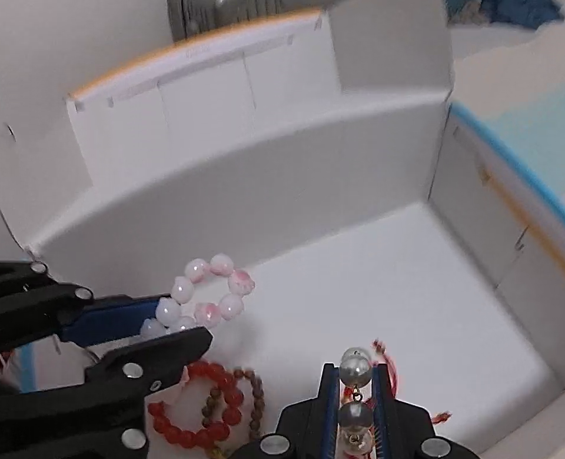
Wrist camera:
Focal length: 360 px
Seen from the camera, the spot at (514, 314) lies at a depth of 10 inches.
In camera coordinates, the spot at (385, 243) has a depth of 12 inches.
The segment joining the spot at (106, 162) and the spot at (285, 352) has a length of 13 inches.
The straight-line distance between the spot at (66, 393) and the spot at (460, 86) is 24 inches.
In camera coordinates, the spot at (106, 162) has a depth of 16 inches.
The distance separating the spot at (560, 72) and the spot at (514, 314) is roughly 25 inches.
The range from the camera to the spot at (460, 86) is 20 inches.
